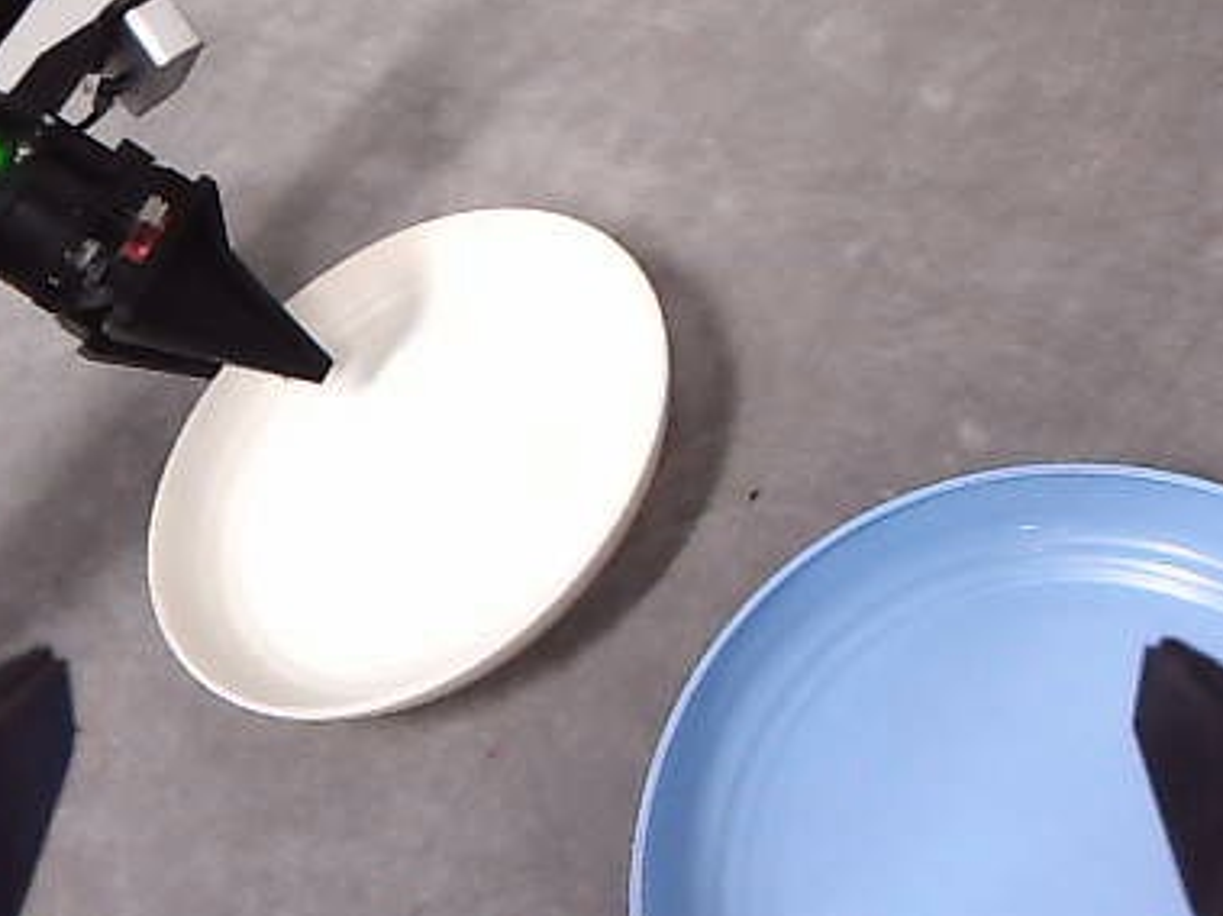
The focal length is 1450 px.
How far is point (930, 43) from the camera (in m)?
0.53
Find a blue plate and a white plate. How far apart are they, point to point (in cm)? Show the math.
Blue plate: pixel (905, 895), depth ≈ 34.8 cm
White plate: pixel (372, 530), depth ≈ 49.1 cm
Difference across the image ≈ 16.5 cm
Depth difference = 49.1 - 34.8 = 14.3 cm
Distance = √(difference across the image² + depth difference²) = √(16.5² + 14.3²) = 21.8 cm
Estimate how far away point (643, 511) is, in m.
0.46
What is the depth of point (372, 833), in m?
0.43
